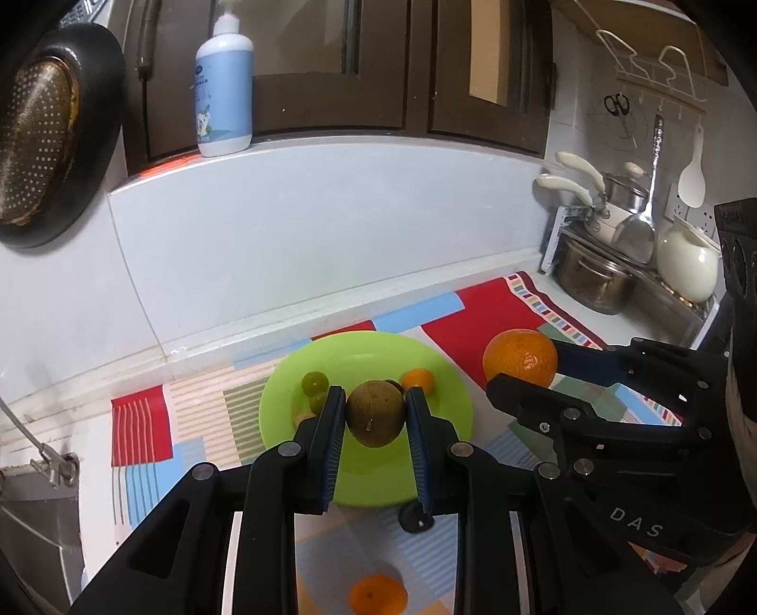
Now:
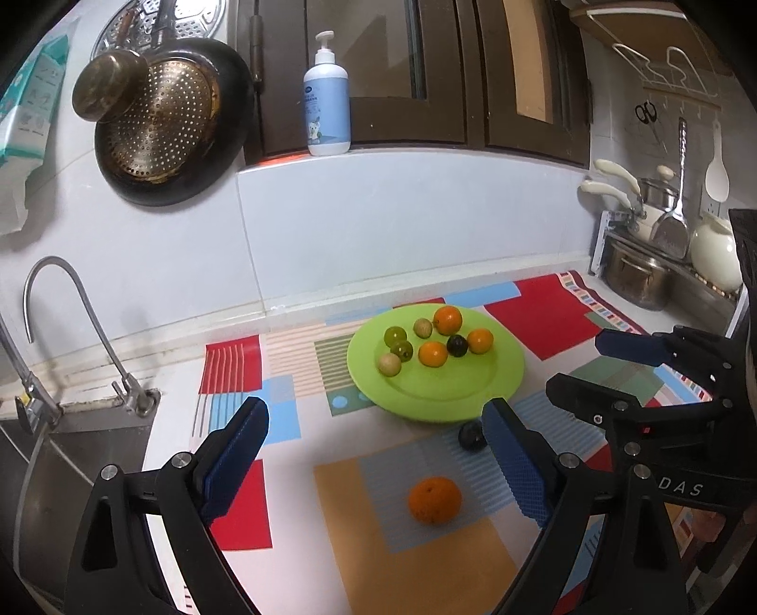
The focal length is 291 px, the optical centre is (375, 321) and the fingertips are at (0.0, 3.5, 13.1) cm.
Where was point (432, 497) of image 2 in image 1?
[375, 602]
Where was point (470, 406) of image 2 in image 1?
[410, 479]
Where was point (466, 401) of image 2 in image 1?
[403, 468]
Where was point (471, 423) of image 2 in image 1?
[411, 505]
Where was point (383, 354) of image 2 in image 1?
[301, 407]
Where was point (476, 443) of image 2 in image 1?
[420, 527]
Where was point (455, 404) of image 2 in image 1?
[391, 474]
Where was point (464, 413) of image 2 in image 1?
[403, 492]
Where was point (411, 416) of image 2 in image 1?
[343, 501]
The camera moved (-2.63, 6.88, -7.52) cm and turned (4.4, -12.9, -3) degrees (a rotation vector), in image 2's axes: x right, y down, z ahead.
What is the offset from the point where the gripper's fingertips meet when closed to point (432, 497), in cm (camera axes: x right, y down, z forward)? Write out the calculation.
Same point in image 1: (375, 602)
Lens distortion: too large to triangulate
Depth: about 18.5 cm
Right of the camera: about 4.3 cm
Down from the camera: about 13.1 cm
From the fingertips = (right, down, depth) - fingertips = (4.3, 13.1, 18.5) - (0.0, 3.5, 13.1) = (4.3, 9.6, 5.4) cm
Between the fingers? no
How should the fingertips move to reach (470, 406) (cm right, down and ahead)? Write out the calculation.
Same point in image 1: (410, 479)
Lens distortion: too large to triangulate
Depth: about 27.8 cm
Right of the camera: about 9.8 cm
Down from the camera: about 8.8 cm
From the fingertips = (right, down, depth) - fingertips = (9.8, 8.8, 27.8) - (0.0, 3.5, 13.1) = (9.8, 5.3, 14.7) cm
Between the fingers? no
